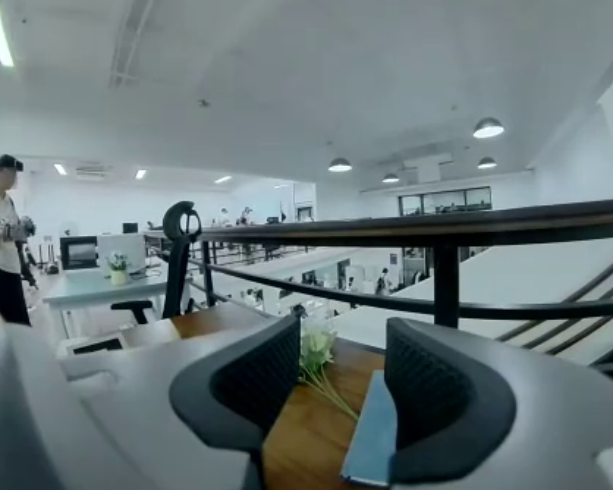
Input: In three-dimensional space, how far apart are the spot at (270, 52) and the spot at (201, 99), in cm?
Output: 142.8 cm.
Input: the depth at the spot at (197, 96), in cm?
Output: 300.0 cm.
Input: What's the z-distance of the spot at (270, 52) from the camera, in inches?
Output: 93.5 in.
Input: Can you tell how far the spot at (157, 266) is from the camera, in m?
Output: 1.537 m.
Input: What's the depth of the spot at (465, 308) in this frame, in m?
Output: 0.437 m.
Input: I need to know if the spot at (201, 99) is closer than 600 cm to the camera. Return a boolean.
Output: True
